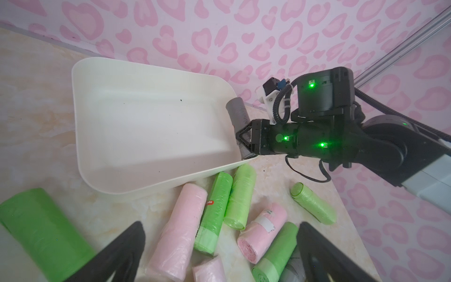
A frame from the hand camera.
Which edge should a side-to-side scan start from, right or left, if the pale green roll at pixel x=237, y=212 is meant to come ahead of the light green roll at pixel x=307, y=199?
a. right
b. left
b.
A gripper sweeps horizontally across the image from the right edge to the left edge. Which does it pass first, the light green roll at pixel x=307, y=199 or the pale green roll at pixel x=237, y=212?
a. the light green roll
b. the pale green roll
a.
